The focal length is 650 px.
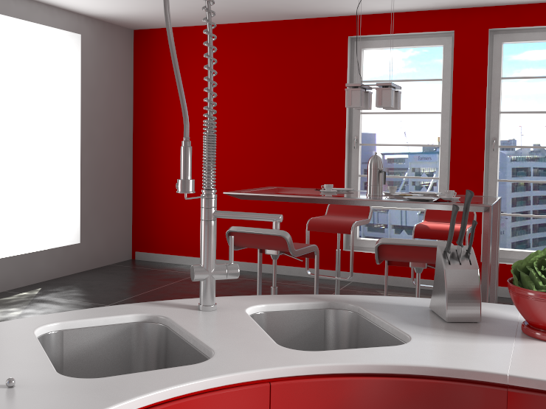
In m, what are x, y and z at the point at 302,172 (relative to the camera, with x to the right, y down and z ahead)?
(0.30, -0.32, 6.61)

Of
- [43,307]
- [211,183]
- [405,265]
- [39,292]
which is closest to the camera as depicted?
[211,183]

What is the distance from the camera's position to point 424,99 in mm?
6206

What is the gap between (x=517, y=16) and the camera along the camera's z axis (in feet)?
18.8

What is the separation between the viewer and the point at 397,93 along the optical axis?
4.31m

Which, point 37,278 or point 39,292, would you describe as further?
point 37,278

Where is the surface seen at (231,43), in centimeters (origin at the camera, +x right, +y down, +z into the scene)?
(-44, -169, 681)

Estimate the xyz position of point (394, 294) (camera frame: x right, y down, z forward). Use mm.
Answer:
(1094, 810, 5951)

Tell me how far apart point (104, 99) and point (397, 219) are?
3.28 metres

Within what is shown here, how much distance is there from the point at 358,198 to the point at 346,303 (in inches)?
88.9

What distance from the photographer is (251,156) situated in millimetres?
6818

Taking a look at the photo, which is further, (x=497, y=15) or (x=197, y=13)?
(x=197, y=13)

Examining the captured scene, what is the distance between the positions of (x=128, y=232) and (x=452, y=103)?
3785 mm

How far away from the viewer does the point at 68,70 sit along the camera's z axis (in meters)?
6.55

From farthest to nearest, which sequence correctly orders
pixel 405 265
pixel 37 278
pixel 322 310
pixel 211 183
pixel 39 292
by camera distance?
pixel 37 278
pixel 39 292
pixel 405 265
pixel 322 310
pixel 211 183

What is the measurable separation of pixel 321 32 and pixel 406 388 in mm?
5520

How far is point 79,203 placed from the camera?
6.61 metres

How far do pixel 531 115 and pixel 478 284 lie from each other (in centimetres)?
469

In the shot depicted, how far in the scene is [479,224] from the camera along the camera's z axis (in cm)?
598

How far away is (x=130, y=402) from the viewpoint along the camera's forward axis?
3.59 ft

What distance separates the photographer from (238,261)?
6941mm

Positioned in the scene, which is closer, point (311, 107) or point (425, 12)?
point (425, 12)

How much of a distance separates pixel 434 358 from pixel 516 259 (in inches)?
198
